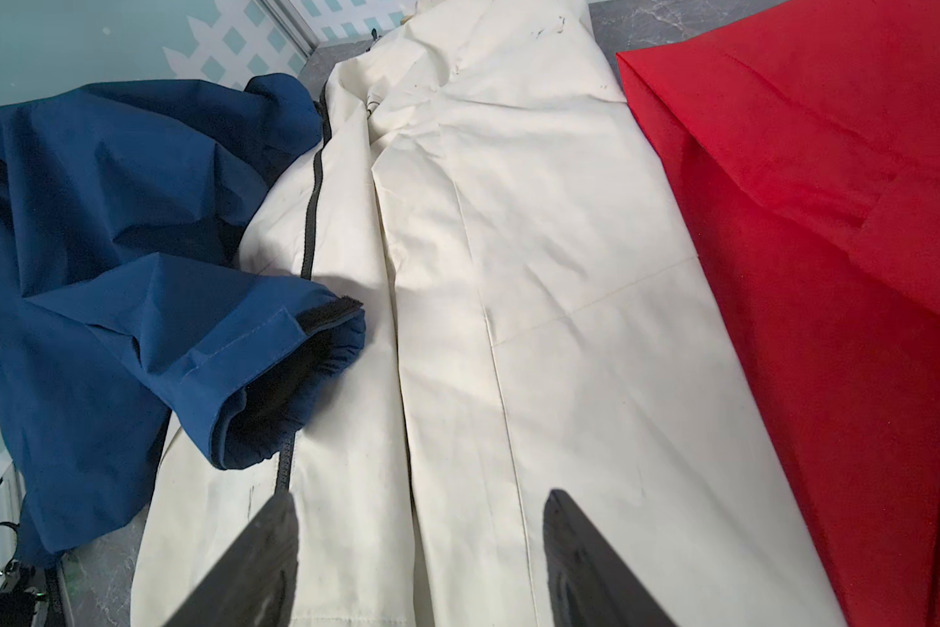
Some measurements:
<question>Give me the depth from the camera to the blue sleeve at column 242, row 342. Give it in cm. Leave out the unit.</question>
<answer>21.3</answer>
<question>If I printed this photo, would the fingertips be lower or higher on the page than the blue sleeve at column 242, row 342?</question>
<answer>lower</answer>
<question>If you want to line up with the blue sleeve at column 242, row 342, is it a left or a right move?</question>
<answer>left</answer>
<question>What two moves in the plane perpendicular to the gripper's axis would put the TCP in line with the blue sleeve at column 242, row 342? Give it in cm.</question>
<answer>left by 9.1; down by 3.2</answer>
